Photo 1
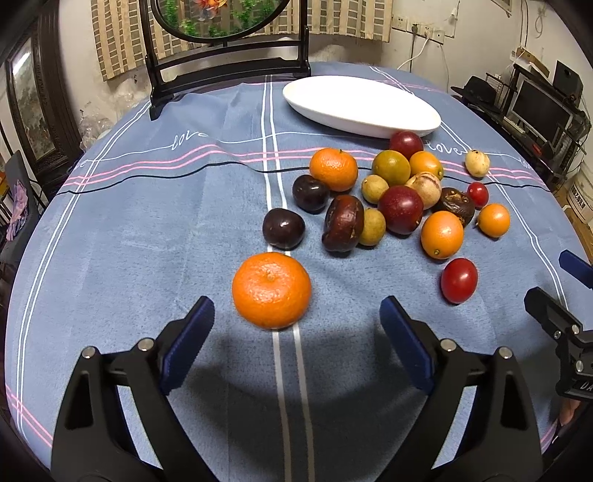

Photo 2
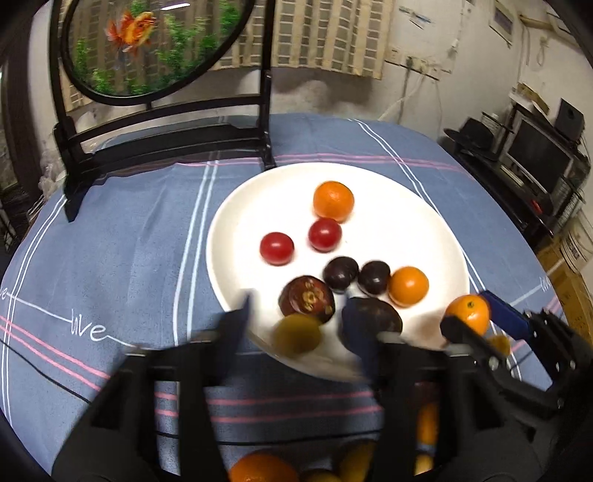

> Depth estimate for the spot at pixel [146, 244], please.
20.4 centimetres
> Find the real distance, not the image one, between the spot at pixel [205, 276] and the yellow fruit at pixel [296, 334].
10.7 centimetres
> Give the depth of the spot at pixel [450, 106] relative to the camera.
87.1 centimetres
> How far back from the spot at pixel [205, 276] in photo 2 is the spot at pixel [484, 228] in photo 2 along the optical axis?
6.8 centimetres
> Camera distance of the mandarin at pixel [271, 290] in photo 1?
11.4 centimetres
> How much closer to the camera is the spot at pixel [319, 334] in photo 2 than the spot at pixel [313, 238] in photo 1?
4.2 centimetres
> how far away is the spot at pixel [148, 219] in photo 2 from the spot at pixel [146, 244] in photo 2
4.1 centimetres
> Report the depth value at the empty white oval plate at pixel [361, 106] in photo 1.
33.1 centimetres
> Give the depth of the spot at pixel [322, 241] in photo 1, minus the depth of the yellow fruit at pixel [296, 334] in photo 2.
3.0 centimetres
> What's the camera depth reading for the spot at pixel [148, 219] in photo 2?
22.9 centimetres
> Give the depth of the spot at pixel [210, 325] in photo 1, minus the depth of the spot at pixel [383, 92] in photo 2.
-72.6 centimetres
